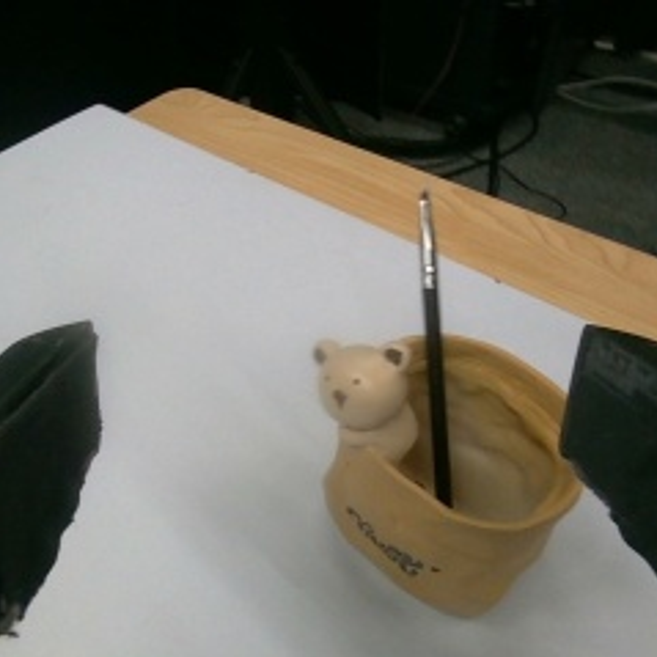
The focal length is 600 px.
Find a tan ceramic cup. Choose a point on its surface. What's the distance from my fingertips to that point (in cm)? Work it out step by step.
Where the fingertips would meet: at (318, 375), depth ~ 11.2 cm
Tan ceramic cup: at (452, 553), depth ~ 18.3 cm
Ahead = object depth - fingertip depth = 18.3 - 11.2 = 7.1 cm
Right of the fingertips ~ 4.7 cm
Down from the fingertips ~ 6.0 cm
Distance = sqrt(ahead**2 + right**2 + down**2) = sqrt(7.1**2 + 4.7**2 + 6.0**2) = 10.4 cm
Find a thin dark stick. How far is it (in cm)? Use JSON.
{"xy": [441, 438], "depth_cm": 21.2}
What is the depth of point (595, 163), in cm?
142.9
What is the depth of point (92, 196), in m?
0.437
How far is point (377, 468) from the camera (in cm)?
18.4
